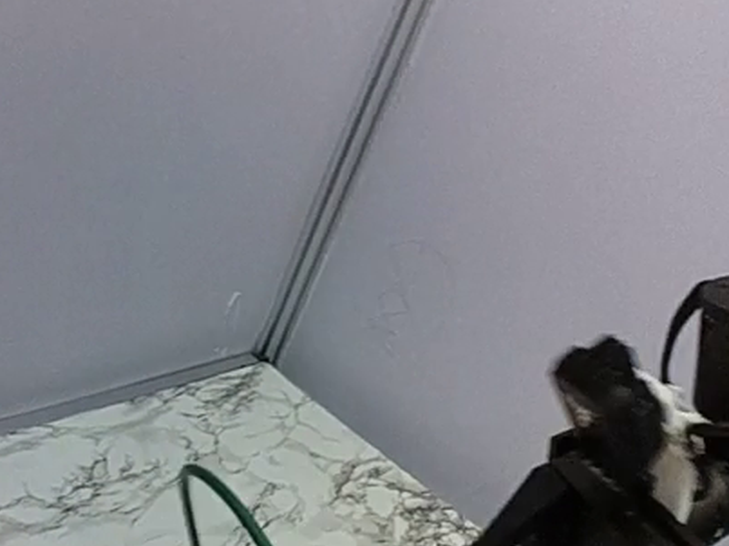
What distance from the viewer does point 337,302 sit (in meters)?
0.83

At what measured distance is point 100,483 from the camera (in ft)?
1.64

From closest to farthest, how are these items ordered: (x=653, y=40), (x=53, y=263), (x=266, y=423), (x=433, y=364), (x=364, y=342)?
(x=53, y=263)
(x=653, y=40)
(x=266, y=423)
(x=433, y=364)
(x=364, y=342)

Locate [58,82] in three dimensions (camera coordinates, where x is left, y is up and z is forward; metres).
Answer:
(0.236, 0.155, 0.424)

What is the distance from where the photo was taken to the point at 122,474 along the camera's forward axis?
0.53 m

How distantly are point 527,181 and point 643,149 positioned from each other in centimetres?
14.1

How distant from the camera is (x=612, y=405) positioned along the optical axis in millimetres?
187

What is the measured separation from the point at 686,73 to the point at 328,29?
0.40 meters

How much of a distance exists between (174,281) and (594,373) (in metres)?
0.55

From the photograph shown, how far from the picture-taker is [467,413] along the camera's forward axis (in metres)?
0.74

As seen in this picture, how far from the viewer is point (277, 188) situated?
72.8 centimetres

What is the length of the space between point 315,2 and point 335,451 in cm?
51.3

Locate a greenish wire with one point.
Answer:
(252, 525)

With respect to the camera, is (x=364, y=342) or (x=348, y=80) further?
(x=364, y=342)

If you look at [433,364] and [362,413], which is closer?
[433,364]

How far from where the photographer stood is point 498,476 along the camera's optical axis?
723mm

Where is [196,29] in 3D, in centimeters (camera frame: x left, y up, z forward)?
(14.7, 22.3, 51.0)

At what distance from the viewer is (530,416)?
701 millimetres
